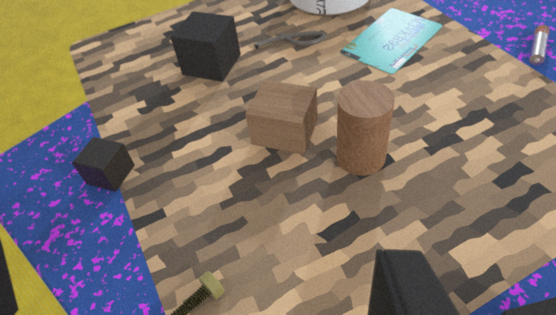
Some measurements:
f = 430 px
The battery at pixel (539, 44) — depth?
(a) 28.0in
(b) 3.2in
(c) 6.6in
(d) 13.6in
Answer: (d) 13.6in
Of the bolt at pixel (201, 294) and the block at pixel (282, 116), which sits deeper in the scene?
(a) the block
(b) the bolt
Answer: (a) the block
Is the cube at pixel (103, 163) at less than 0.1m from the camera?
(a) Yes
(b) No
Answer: (b) No
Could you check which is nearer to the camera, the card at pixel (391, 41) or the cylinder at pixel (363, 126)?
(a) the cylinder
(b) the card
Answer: (a) the cylinder
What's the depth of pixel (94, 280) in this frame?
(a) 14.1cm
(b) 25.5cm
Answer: (b) 25.5cm
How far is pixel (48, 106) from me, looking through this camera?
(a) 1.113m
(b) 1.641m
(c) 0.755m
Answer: (b) 1.641m
